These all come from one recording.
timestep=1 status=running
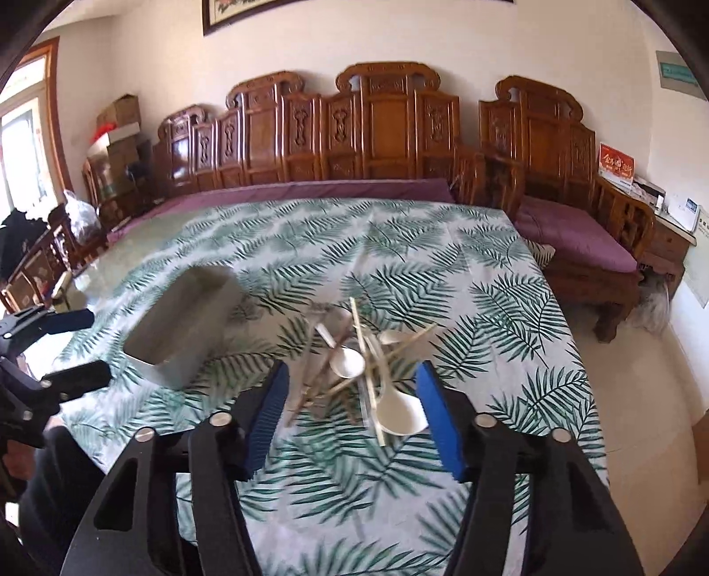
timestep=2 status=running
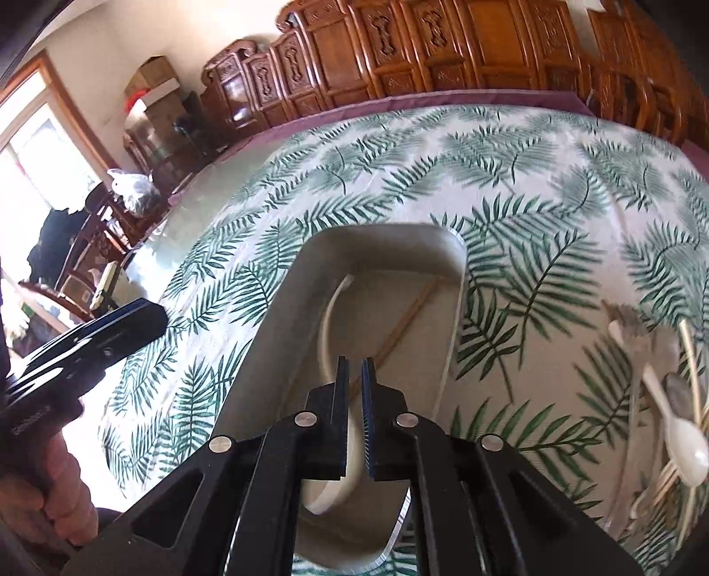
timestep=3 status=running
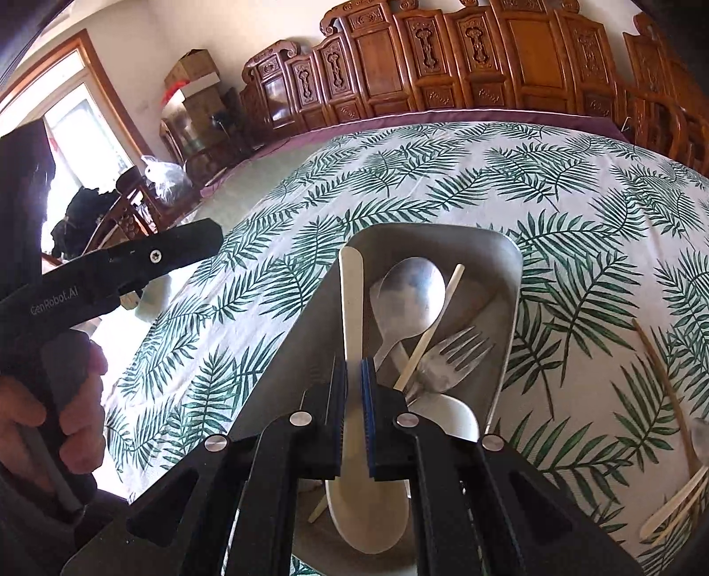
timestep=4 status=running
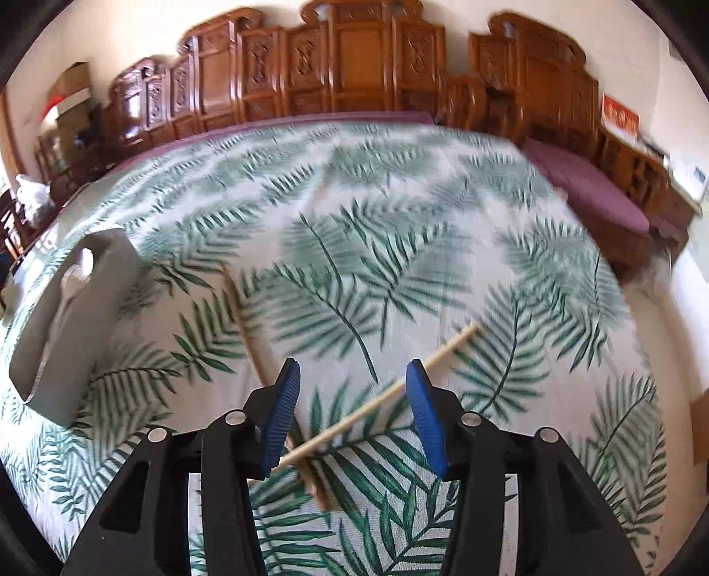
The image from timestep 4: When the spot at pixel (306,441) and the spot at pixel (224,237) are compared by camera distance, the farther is the spot at pixel (224,237).
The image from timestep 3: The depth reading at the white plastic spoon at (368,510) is 0.093 metres.
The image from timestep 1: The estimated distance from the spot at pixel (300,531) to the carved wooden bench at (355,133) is 1.455 metres.
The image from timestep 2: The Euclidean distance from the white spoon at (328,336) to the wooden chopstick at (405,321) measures 0.062 metres.
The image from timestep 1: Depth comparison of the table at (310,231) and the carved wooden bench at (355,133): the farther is the carved wooden bench.
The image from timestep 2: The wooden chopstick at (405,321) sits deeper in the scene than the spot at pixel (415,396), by 0.034 metres.
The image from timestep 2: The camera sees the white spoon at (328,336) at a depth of 0.214 metres.
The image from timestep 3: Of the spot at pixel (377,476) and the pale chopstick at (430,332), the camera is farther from the pale chopstick at (430,332).
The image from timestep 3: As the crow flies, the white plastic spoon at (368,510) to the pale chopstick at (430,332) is 0.105 metres.
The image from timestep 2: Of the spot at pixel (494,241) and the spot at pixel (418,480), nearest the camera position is the spot at pixel (418,480).
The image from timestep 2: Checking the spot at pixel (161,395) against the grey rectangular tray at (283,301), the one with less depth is the grey rectangular tray at (283,301).
